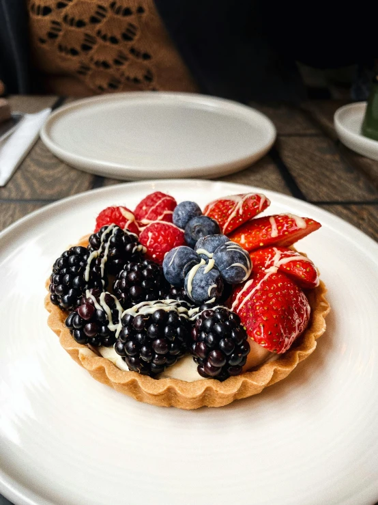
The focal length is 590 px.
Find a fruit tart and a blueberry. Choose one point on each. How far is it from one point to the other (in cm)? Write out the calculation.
Fruit tart: at (188, 300), depth ≈ 22.5 cm
Blueberry: at (179, 264), depth ≈ 22.5 cm
Gap in the image plane ≈ 1.4 cm
Depth gap = 22.5 - 22.5 = 0.0 cm
Total distance = √(gap in the image plane² + depth gap²) = √(1.4² + 0.0²) = 1.4 cm
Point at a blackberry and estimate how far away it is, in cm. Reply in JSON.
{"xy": [153, 339], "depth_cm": 20.4}
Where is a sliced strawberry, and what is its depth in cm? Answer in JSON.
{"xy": [273, 231], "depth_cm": 23.8}
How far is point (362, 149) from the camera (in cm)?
38.1
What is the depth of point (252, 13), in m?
0.53
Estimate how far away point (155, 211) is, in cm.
26.7
